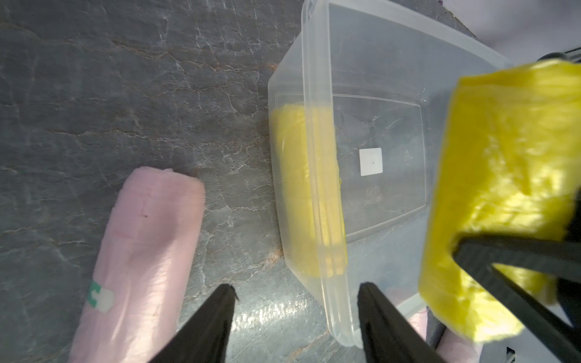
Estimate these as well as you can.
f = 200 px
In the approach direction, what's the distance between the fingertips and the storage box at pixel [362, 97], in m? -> About 0.203 meters.
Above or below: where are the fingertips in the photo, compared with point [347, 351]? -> The fingertips appear above point [347, 351] in the photo.
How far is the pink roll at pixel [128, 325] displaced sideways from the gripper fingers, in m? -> It's 0.083 meters to the left.
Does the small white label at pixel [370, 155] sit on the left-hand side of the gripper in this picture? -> No.
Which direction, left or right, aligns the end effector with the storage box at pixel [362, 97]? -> I'm going with right.
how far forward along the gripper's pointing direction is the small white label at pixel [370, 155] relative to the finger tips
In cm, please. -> That'd be 17.9 centimeters.
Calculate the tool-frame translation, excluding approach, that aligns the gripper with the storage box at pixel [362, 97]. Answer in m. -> Go 0.086 meters to the right and 0.058 meters up.
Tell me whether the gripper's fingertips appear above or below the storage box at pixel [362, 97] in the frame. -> In the frame, the gripper's fingertips are below the storage box at pixel [362, 97].
